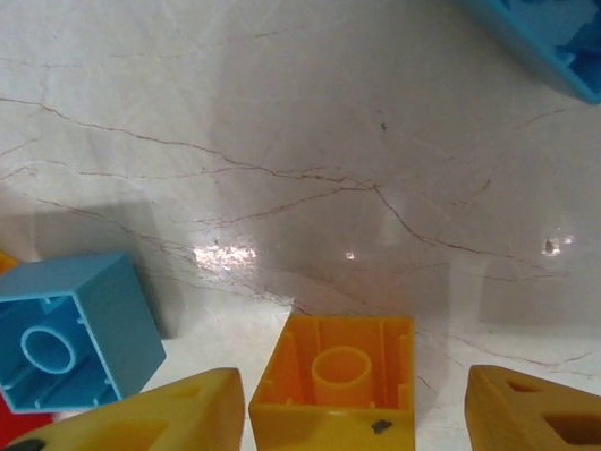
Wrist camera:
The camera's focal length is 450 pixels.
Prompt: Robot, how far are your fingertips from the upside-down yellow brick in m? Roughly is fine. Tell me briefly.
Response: Estimated at 0.01 m.

